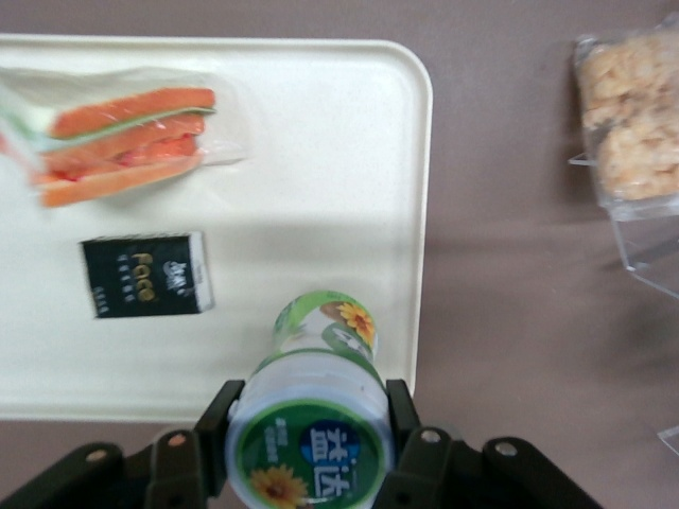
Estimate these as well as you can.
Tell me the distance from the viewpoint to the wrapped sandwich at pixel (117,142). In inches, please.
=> 8.4 inches
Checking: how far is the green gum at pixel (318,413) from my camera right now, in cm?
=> 12.3 centimetres
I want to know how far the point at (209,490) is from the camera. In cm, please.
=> 11.1 centimetres
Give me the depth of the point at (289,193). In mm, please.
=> 283 millimetres
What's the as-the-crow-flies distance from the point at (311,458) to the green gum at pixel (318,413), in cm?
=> 1.7 centimetres
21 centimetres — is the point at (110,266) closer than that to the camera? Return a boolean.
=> False
